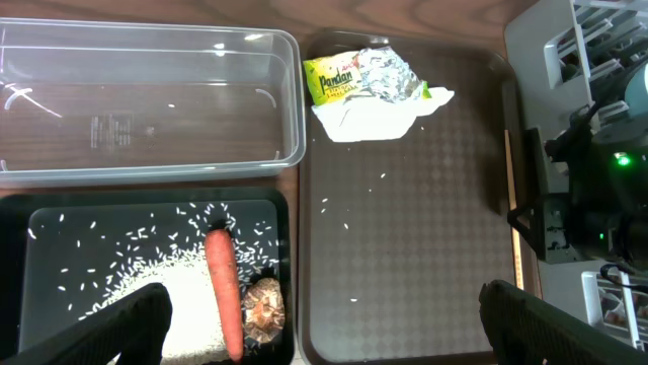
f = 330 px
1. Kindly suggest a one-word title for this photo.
Trays
2. Estimate depth: the spot at [252, 76].
Roughly 14.7 in.
3. Say the depth of the carrot @ [224, 289].
Roughly 12.9 in.
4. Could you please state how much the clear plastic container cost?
The price of the container cannot be determined from the photo.
5. Depth reading at the spot at [459, 156]?
Roughly 16.9 in.
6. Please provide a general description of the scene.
The photo looks down on a wooden surface holding a clear plastic container and dark trays. One tray contains scattered white grains, an orange carrot-like item and a rounded brown item, while another holds a crumpled green and silver wrapper with white material. Dark gripper fingers appear along the lower edge, and pale slatted structures and dark equipment are visible on the right.
7. how far away is the black tray @ [20, 219] from the camera in this shot
Roughly 12.6 in.
